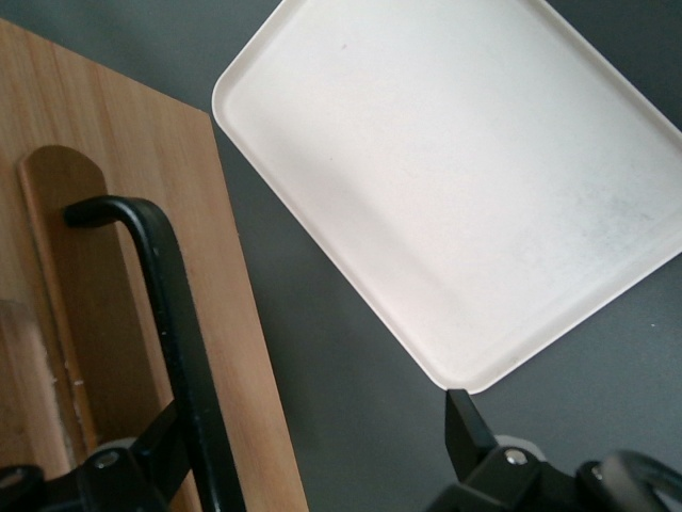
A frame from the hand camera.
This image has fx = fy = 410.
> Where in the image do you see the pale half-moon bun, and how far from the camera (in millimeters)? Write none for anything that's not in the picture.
none
> Does the photo show a handle? Write 1 for yes and 0 for no.
1
